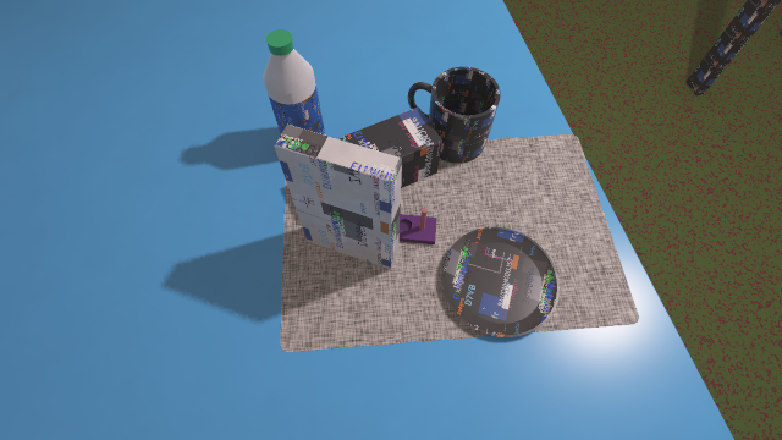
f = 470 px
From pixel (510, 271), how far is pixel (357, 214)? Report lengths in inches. 8.9
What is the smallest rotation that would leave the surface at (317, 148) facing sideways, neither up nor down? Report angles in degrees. 90
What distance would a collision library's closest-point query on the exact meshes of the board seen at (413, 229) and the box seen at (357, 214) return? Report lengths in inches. 0.4
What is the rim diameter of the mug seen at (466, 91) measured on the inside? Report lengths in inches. 3.2
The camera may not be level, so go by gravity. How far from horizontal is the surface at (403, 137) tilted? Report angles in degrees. 0
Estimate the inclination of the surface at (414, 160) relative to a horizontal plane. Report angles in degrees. 90
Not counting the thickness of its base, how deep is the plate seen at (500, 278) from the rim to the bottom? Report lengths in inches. 0.3
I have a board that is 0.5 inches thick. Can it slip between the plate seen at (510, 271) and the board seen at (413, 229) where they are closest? yes
